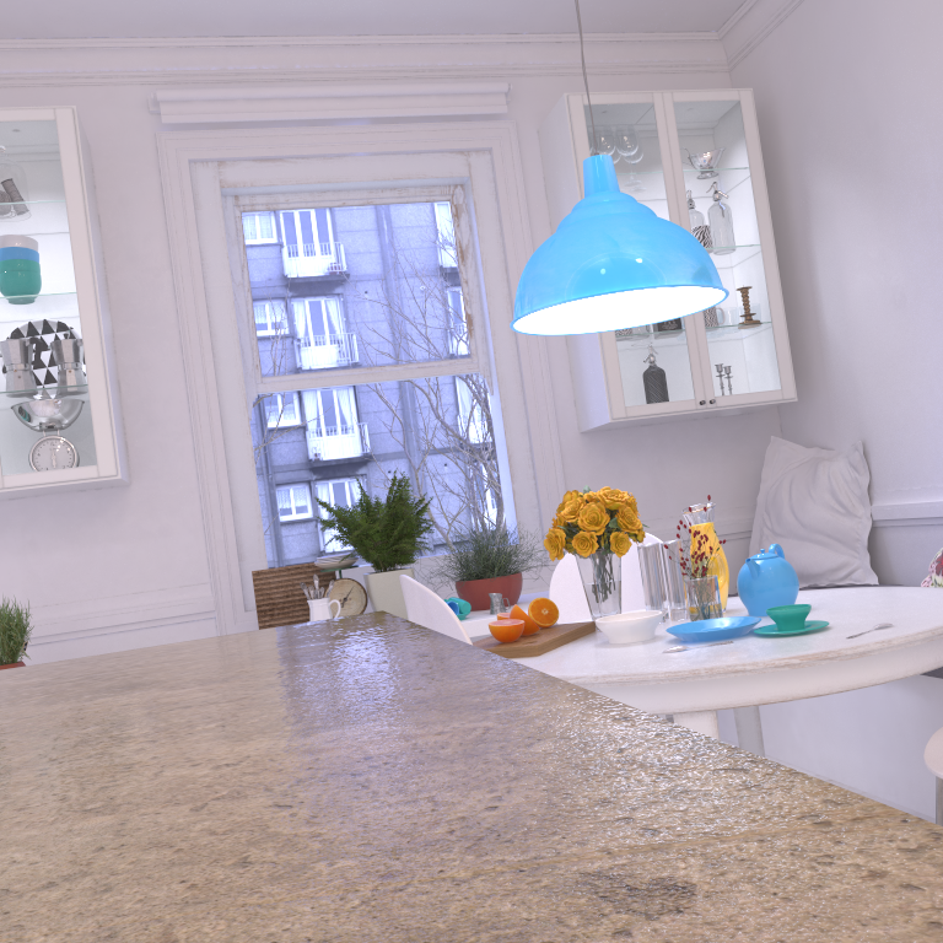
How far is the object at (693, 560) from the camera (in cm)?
243.0
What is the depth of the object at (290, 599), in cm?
395.5
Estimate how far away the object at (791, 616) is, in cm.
214.4
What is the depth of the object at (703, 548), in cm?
264.2
